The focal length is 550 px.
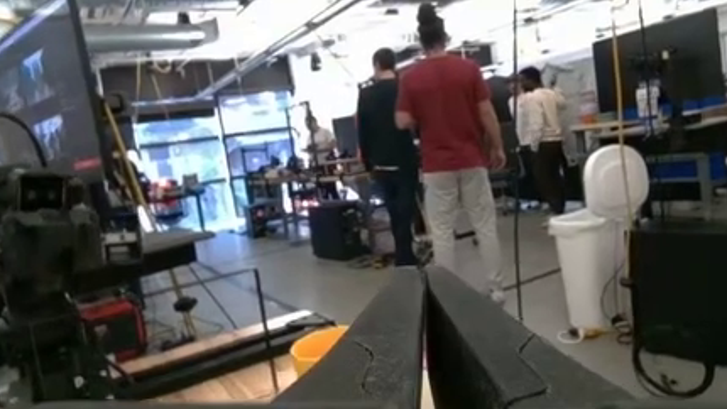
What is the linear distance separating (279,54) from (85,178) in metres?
4.68

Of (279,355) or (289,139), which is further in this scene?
(289,139)

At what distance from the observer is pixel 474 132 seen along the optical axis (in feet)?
9.34

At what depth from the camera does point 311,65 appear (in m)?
5.54

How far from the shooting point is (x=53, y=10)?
106.5 centimetres

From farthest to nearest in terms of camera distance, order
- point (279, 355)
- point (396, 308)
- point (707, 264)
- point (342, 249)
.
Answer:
point (342, 249), point (707, 264), point (279, 355), point (396, 308)

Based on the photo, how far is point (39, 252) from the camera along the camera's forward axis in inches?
20.73

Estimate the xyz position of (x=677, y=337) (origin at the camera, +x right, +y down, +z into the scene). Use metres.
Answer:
(1.261, 0.533, 2.166)

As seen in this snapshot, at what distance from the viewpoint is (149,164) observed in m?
5.39

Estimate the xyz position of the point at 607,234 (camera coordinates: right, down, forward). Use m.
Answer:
(1.124, 0.136, 2.485)

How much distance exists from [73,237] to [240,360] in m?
0.35

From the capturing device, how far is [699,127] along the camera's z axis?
8.306ft

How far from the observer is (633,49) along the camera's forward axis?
8.974ft

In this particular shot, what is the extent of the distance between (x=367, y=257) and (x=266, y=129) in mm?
1780

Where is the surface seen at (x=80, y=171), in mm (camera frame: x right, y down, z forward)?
(-582, -68, 1127)

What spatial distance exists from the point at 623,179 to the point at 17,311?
2331mm

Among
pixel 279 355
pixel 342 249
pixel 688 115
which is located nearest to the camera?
pixel 279 355

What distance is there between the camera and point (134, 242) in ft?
2.06

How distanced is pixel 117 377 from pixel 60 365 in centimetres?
10.6

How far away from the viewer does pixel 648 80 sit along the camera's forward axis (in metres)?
2.65

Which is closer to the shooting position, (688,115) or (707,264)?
(707,264)

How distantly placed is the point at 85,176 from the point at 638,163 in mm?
2225
